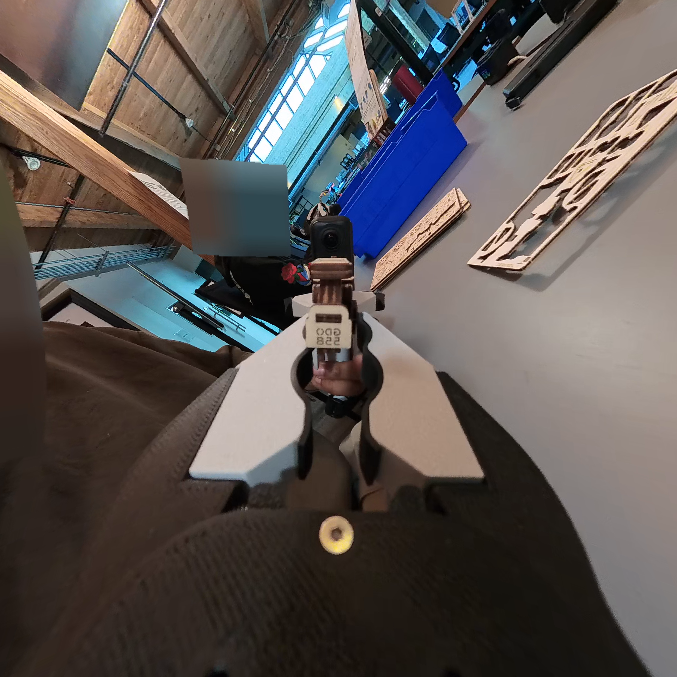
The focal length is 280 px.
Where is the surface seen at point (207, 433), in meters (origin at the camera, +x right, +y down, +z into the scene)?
(-0.033, 0.024, 0.072)

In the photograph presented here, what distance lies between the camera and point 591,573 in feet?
0.160

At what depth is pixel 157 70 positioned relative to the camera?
11.504ft

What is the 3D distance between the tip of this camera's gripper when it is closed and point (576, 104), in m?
0.358

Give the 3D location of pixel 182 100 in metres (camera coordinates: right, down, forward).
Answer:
(-2.287, -3.492, 4.164)

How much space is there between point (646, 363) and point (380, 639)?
15.1 cm

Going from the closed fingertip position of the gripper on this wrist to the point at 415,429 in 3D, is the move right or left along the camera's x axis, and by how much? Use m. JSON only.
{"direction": "right", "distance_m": 0.020}

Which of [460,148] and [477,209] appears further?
[460,148]

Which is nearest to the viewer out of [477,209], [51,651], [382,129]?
[51,651]

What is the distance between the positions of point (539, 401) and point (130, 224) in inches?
226.10

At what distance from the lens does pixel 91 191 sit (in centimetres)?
372.2

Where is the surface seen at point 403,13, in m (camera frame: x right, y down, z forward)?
(1.038, -5.149, 4.506)

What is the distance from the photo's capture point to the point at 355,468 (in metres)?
0.311

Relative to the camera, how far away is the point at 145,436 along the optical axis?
9.83 inches

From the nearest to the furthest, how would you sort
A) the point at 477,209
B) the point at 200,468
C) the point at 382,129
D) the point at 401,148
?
the point at 200,468, the point at 477,209, the point at 401,148, the point at 382,129

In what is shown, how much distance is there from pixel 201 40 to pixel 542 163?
5527 mm

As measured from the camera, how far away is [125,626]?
40 millimetres

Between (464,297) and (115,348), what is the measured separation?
378 mm

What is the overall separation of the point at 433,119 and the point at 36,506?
689 mm

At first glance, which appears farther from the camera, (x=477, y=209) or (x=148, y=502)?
(x=477, y=209)

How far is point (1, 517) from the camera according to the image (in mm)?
175

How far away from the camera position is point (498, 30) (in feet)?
1.917

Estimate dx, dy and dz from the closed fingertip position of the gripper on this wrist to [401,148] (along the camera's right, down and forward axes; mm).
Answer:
(113, -325, 357)

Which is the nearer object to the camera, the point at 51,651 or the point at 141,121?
the point at 51,651

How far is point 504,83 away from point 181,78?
5160 millimetres

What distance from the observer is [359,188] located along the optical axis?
0.712 m

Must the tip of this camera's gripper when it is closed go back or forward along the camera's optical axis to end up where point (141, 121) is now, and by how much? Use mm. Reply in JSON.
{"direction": "forward", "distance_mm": 3631}
